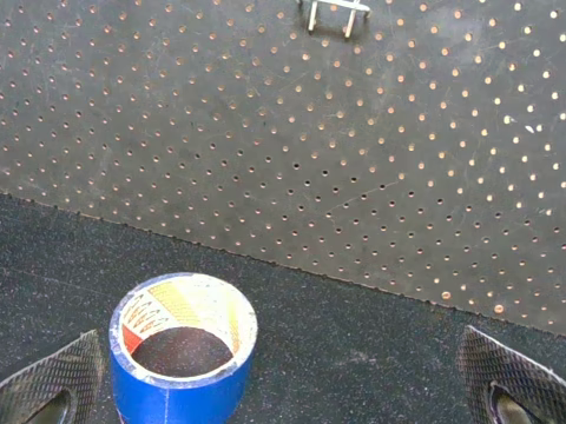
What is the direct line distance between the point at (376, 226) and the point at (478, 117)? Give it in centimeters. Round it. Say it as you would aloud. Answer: twelve centimetres
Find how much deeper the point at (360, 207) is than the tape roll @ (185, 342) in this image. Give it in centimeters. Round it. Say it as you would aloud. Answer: six centimetres
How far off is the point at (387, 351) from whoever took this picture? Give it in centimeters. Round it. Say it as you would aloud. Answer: thirty-one centimetres
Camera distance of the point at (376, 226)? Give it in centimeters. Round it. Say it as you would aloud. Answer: thirty-five centimetres
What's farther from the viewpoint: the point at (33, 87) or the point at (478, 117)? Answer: the point at (33, 87)
